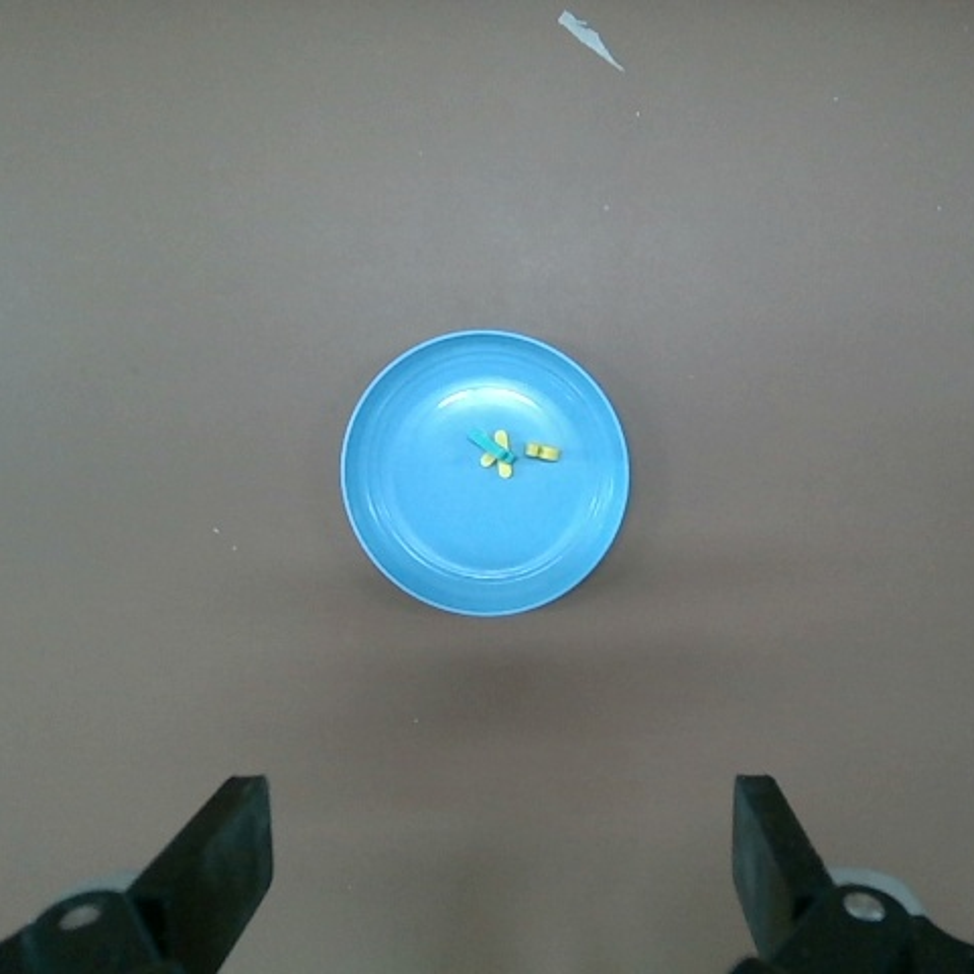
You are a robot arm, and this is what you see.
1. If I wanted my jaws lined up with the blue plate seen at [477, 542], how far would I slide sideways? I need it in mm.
left: 45
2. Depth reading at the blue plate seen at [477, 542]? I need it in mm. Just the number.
562
